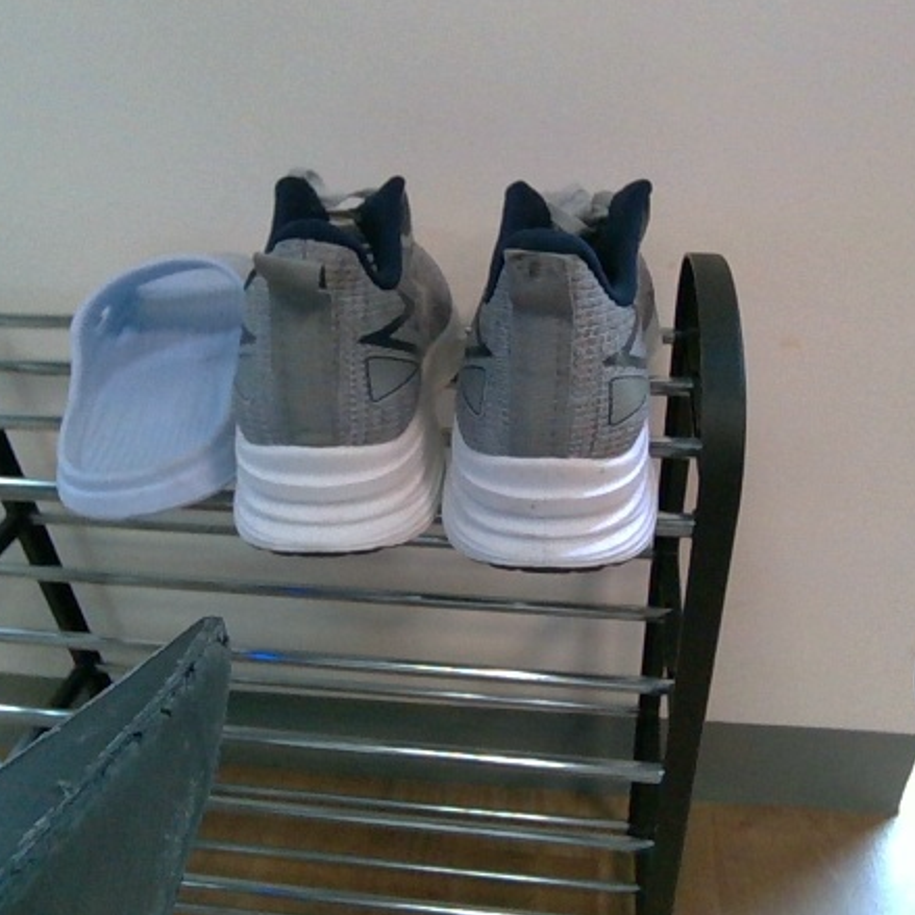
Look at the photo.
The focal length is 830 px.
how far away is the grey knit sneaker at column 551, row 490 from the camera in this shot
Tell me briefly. Close to 303 mm.
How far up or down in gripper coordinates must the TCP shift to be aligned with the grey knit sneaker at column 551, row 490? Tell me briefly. Shift 92 mm down.
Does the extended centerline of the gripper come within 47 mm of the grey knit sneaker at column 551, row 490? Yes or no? No.
